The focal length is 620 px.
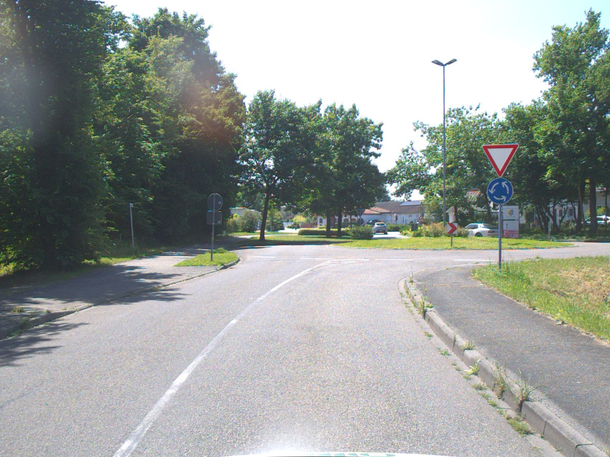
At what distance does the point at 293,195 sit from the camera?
44047 mm

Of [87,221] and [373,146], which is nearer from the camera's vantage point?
[87,221]

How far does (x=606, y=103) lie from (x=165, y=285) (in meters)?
42.9

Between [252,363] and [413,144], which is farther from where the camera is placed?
[413,144]

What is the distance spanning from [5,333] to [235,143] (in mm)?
31460

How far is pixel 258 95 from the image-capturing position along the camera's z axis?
43543 millimetres

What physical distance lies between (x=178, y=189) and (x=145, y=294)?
871 inches

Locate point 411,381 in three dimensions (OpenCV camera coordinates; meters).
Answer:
(1.07, 1.45, 6.13)

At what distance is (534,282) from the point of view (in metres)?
14.0

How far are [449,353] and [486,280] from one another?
690cm

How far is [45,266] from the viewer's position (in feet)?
66.0

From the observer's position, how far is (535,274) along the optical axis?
16.9 meters

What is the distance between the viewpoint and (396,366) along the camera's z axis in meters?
6.71

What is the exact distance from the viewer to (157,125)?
3447 cm

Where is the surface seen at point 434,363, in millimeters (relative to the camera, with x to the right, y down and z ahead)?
(1432, 1422, 6811)

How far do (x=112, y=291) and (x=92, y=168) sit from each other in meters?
6.80

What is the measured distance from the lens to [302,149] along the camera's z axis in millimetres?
42359

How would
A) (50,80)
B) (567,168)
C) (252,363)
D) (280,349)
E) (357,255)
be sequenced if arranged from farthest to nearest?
(567,168) > (357,255) > (50,80) > (280,349) > (252,363)

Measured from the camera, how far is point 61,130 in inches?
785

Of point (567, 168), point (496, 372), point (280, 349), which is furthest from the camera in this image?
point (567, 168)

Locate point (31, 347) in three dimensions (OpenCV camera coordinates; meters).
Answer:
(-3.57, 1.48, 8.10)

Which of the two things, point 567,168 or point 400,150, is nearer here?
point 567,168

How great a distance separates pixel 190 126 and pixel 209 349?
25227 mm
